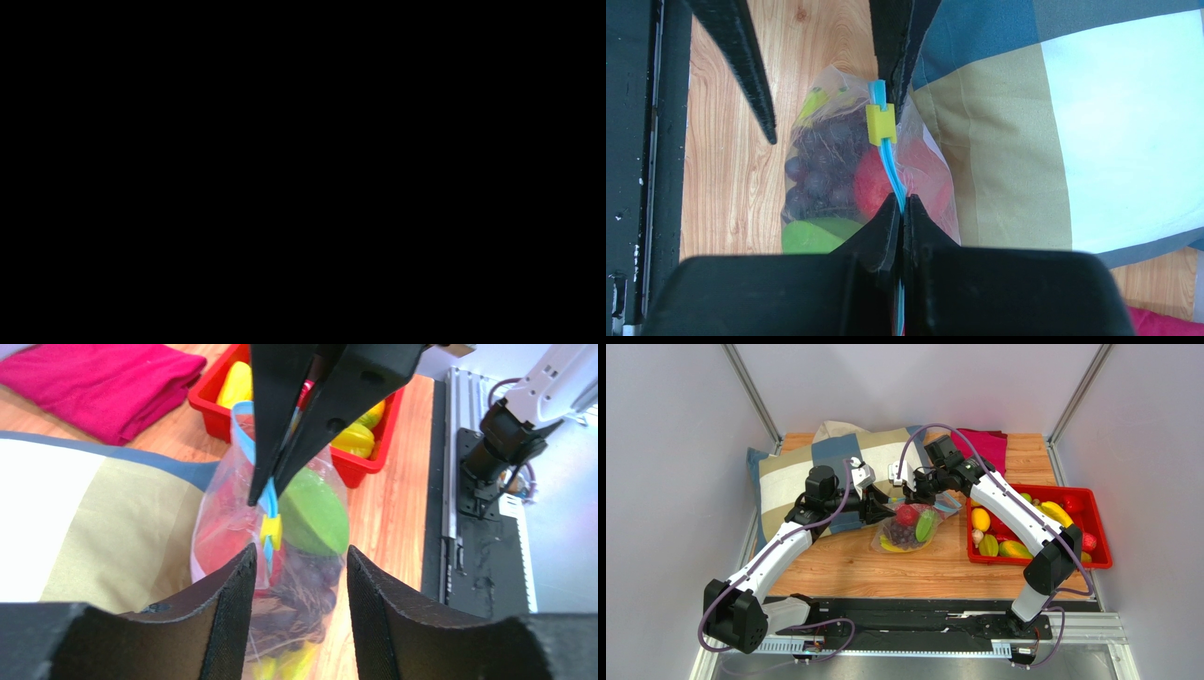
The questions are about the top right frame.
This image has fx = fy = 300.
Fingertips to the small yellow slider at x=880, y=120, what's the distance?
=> 0.057 m
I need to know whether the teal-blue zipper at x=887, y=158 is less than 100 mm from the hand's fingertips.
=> yes
